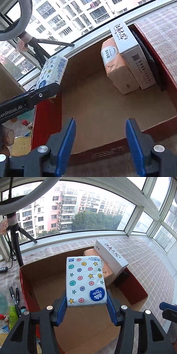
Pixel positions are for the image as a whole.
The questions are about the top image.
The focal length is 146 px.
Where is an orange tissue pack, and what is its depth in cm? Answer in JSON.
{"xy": [119, 70], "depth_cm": 27.3}
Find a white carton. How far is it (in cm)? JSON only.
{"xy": [132, 55], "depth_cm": 23.9}
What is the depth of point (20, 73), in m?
0.668
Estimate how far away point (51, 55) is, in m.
0.607
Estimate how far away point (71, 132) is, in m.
0.103
